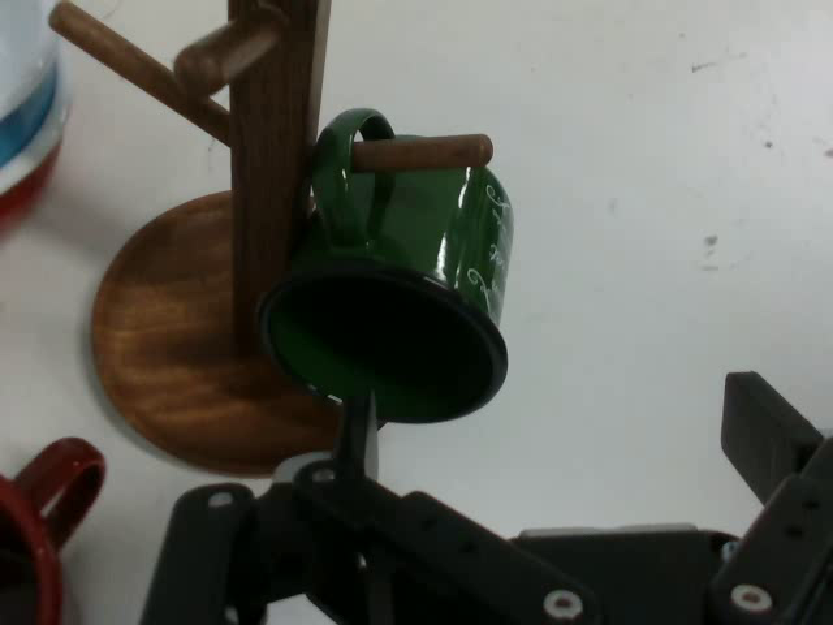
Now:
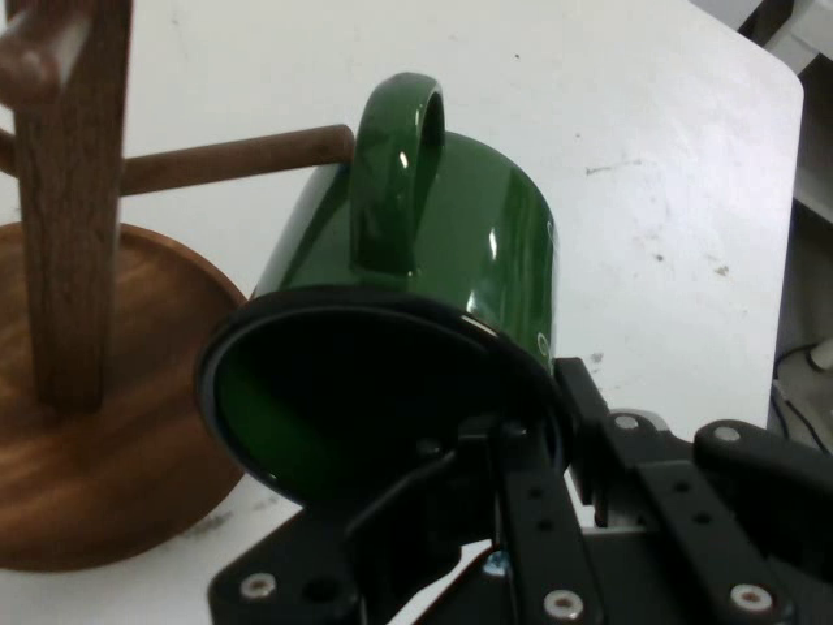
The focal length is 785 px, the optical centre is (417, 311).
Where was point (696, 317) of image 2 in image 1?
[807, 197]
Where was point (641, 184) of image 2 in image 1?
[747, 76]
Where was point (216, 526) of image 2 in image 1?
hidden
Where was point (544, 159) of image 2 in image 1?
[650, 61]
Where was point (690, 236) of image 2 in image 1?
[799, 122]
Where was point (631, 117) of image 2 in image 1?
[735, 14]
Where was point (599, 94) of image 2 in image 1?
out of view
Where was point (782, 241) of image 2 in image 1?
out of view
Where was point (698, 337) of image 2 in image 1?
[809, 216]
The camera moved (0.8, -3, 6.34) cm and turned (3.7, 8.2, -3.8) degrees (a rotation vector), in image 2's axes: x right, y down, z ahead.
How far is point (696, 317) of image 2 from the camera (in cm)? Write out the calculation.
Same point in image 1: (807, 197)
Lens distortion: small
Without the rotation = (807, 197) rotated by (-3.7, -8.2, 3.8) degrees = (678, 274)
Disparity in y = 274 − 317 = -43 px
Pixels from centre = 274 − 311 = -37 px
Depth = (focal length × move down − pixels from centre × move ahead) ÷ disparity = (785 × (-3) − (-37) × 6.34) ÷ (-43) = (-2355 − (-234.58)) ÷ (-43) = -2120.42 ÷ (-43) = 49.3 cm
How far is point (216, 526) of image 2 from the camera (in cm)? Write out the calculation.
Same point in image 1: hidden, so can't triangulate
Depth ≈ 31.8 cm
